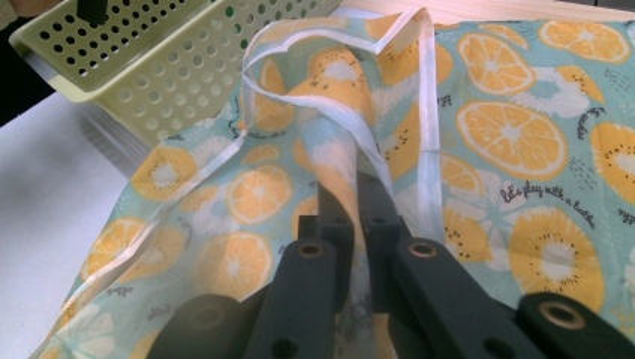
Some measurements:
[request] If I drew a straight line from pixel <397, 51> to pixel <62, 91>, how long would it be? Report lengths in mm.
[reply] 227
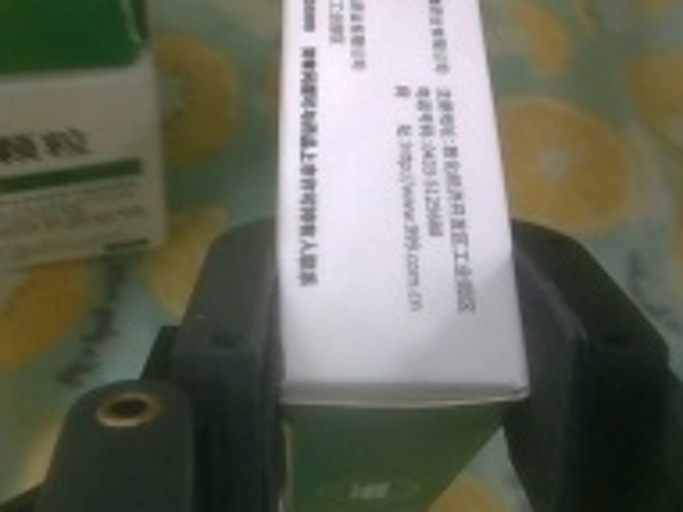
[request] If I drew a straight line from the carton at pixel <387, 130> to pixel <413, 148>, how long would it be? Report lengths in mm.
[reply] 4
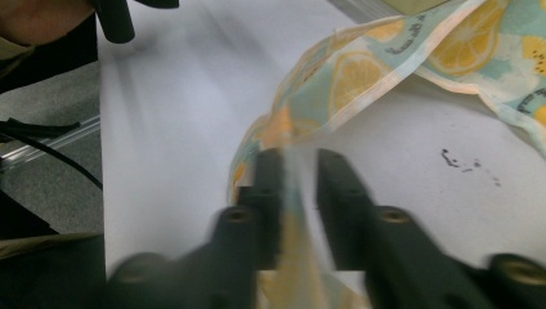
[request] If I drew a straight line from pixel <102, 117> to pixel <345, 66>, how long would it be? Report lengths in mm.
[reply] 191
